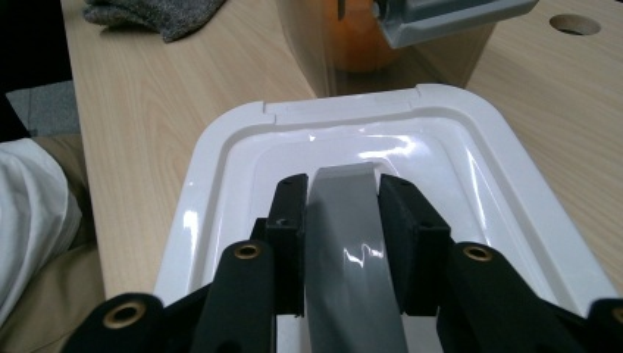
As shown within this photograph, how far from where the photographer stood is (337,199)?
95mm

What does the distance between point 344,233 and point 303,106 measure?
0.121 meters

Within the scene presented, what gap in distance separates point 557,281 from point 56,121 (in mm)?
1742

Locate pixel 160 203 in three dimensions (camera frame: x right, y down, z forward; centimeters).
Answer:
(-11.6, 2.1, 24.5)

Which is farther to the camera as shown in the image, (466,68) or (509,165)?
(466,68)

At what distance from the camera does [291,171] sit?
167 millimetres

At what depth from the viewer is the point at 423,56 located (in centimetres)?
23.2

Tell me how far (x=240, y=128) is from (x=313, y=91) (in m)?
0.153

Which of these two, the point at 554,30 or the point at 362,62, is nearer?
the point at 362,62

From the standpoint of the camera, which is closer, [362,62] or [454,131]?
[454,131]

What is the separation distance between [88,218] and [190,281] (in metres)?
0.362

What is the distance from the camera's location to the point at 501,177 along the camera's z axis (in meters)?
0.146

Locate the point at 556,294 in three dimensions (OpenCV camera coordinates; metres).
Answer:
(0.076, 0.037, 0.098)

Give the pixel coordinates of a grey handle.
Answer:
(346, 221)

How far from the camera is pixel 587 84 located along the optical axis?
0.962 feet

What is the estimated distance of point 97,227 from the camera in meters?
0.237

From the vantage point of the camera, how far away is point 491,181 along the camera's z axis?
0.153 meters

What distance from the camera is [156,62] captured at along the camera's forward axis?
0.375 metres
